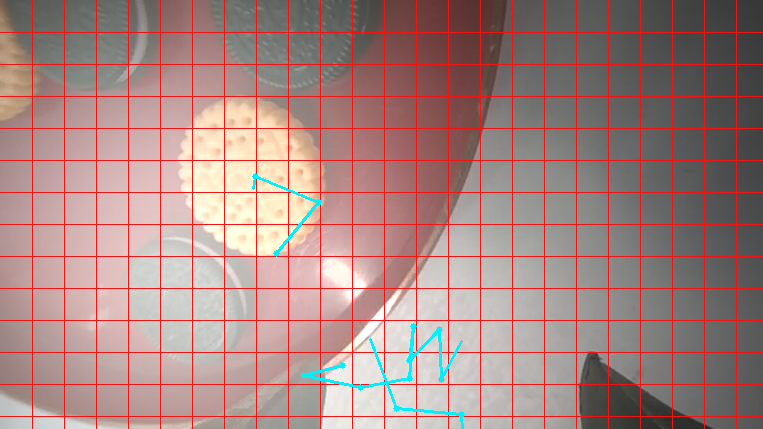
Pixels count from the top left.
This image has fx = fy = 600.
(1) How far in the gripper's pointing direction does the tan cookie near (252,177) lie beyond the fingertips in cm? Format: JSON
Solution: {"result_cm": 6.2}
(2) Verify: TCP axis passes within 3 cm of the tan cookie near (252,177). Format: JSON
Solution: {"result": false}
